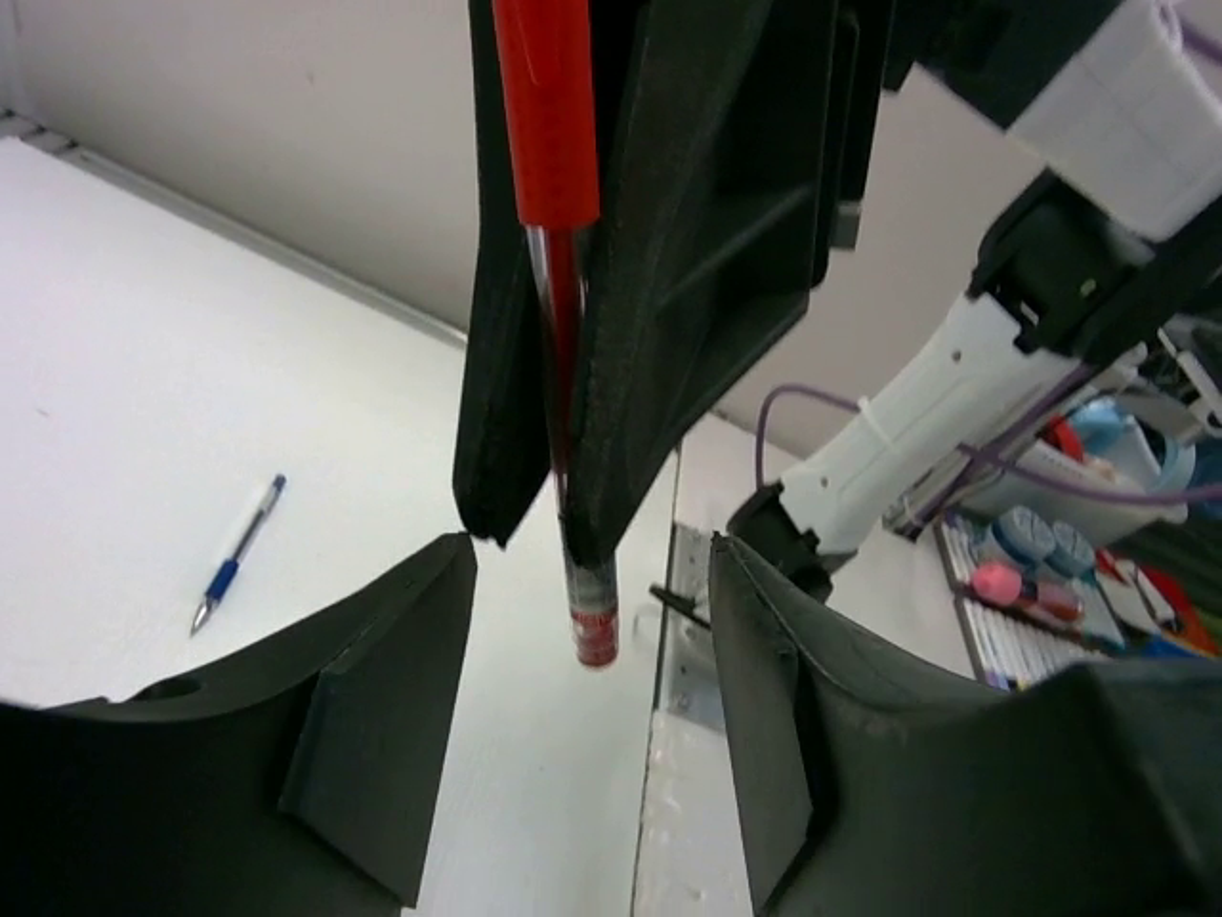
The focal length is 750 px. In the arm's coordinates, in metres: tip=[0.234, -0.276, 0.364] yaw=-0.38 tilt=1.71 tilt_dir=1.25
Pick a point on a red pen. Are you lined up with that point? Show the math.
Red pen: pixel (541, 33)
Where the gripper would land if it went straight down: (584, 552)
Offset right in the picture ≈ -0.038 m
Offset up in the picture ≈ -0.009 m (measured parallel to the ground, though from here the point appears above the landing spot)
Picture right, in the arm's axes = (cos(yaw), sin(yaw)) = (cos(-0.38), sin(-0.38)) = (0.929, -0.371)
Picture up, in the arm's axes = (-sin(yaw), cos(yaw)) = (0.371, 0.929)
Move = offset right × picture right + offset up × picture up = -0.038 × (0.929, -0.371) + (-0.009) × (0.371, 0.929) = (-0.039, 0.006) m
Target = tip + move = (0.234, -0.276) + (-0.039, 0.006) = (0.195, -0.270) m
Distance to move = √((-0.039)² + 0.006²) = 0.039 m
Lined up (within 0.02 m)? 0.039 ≥ 0.02, so no
